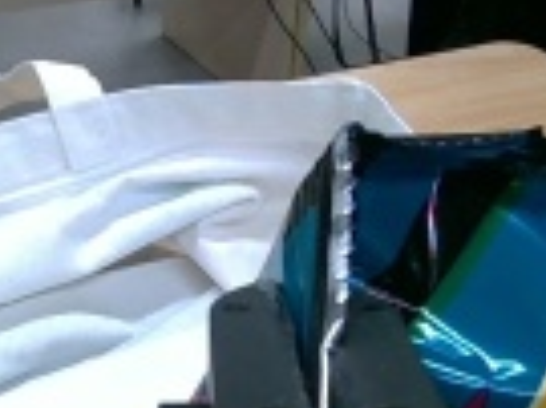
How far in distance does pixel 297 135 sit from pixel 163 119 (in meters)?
0.058

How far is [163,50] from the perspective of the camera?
2215 mm

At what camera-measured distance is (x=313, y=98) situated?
15.18 inches

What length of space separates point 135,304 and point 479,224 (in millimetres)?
278

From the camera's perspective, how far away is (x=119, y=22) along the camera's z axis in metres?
2.352

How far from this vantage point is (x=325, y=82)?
0.386 m

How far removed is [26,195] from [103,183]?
3.3 centimetres

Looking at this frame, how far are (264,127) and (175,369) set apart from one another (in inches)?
4.42

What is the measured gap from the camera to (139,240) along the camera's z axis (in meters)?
0.377

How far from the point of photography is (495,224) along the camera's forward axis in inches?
4.80

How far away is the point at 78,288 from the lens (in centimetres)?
36.8

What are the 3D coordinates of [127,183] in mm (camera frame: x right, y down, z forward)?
(-64, -8, 380)

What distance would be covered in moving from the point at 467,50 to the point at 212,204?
384 mm

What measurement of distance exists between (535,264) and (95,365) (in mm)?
266

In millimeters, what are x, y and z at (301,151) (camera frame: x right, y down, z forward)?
(11, -22, 393)

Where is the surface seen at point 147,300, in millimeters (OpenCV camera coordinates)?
(-56, 43, 385)

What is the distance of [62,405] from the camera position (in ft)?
1.100

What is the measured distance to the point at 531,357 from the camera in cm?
11.9
